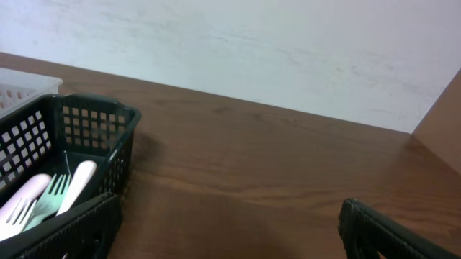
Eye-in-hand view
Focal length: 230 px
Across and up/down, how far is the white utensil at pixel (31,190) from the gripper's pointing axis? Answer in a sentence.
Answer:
It's 22.7 cm left and 10.4 cm down in the gripper's frame.
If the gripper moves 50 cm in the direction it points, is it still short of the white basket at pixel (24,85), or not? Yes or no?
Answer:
No.
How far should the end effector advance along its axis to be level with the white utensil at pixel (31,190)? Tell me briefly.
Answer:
Approximately 13.9 cm.
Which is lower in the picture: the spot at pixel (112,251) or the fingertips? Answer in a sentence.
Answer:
The spot at pixel (112,251) is lower in the picture.
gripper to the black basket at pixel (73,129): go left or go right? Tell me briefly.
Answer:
Going by the photo, left.
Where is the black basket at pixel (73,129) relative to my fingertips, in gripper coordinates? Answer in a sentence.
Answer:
The hand-frame displacement from the fingertips to the black basket at pixel (73,129) is 21.8 cm left, 6.4 cm down and 22.1 cm forward.
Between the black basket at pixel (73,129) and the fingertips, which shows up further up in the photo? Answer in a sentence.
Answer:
The black basket at pixel (73,129) is further up in the photo.
